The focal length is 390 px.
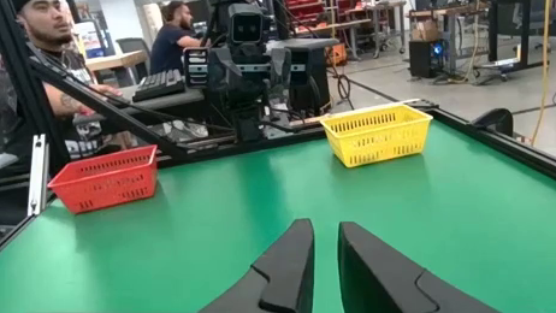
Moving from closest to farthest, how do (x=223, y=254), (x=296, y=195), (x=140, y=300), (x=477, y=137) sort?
1. (x=140, y=300)
2. (x=223, y=254)
3. (x=296, y=195)
4. (x=477, y=137)

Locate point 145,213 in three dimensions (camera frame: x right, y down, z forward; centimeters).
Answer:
(-21.4, 9.2, 63.0)

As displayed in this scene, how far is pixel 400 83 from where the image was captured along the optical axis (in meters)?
3.610

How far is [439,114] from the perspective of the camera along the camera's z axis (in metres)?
0.789

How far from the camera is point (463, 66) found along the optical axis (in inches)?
148.41

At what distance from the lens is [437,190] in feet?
1.773

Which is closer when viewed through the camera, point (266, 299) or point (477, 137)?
point (266, 299)

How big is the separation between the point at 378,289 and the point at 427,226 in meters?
0.431

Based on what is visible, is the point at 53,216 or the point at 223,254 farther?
the point at 53,216

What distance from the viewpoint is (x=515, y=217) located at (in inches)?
17.63

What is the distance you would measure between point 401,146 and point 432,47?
3465 millimetres

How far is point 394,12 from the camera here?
455.8cm

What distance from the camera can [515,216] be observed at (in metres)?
0.451

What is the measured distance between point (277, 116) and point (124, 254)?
0.478 metres

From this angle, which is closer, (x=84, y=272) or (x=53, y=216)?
(x=84, y=272)

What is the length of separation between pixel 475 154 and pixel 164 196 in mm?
532

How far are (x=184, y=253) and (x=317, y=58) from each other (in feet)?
1.235

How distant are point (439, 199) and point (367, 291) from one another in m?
0.488

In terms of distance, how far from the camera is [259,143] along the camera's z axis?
31.41 inches

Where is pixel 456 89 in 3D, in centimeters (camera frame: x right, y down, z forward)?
(149.3, -55.7, 320.6)

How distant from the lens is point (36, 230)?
24.92 inches

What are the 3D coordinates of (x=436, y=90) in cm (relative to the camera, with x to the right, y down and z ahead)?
(133.8, -55.3, 325.3)

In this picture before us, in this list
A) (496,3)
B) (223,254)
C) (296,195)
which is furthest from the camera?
(496,3)
